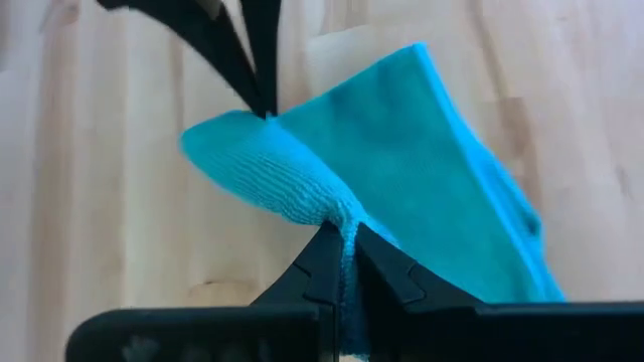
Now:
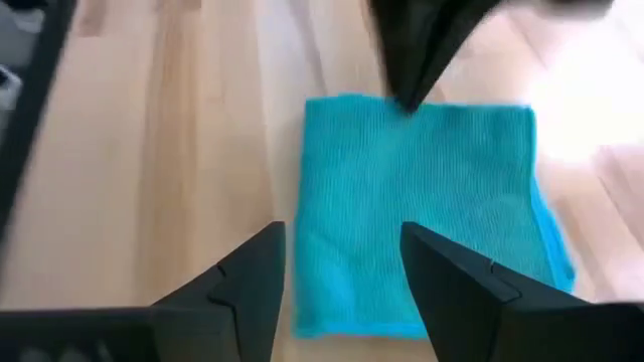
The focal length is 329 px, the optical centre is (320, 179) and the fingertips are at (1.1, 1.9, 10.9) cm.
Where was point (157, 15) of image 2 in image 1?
[43, 36]
